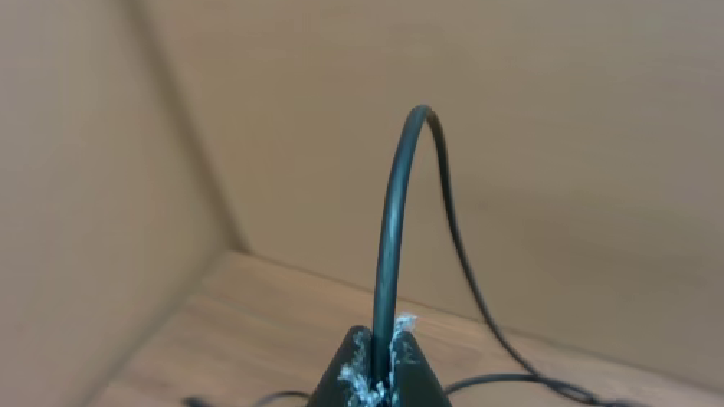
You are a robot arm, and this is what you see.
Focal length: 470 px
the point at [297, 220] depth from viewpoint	0.75 m
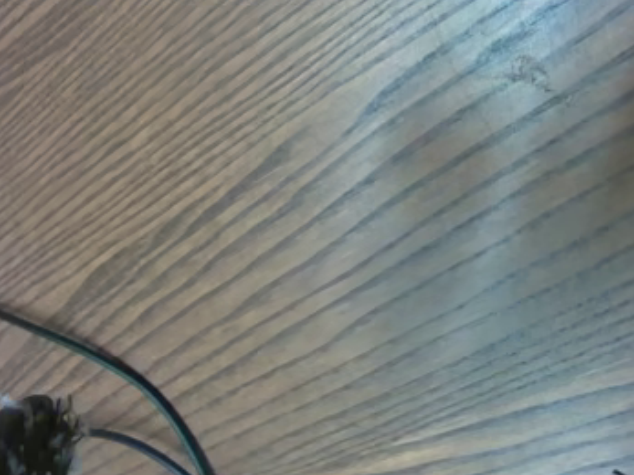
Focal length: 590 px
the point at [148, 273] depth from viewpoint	0.26 m
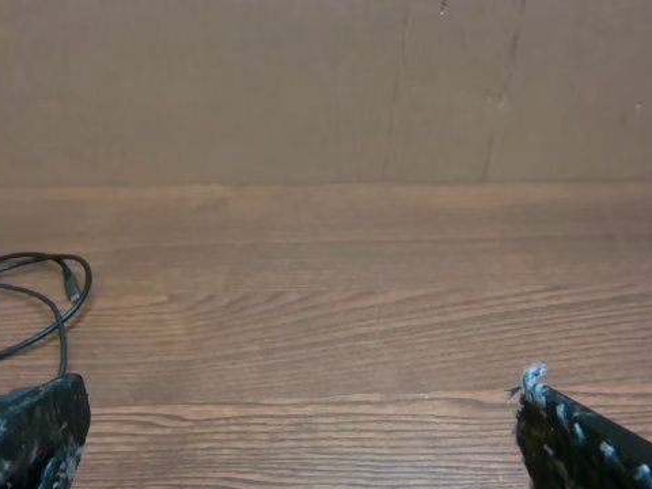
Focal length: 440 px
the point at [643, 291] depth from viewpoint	0.42 m
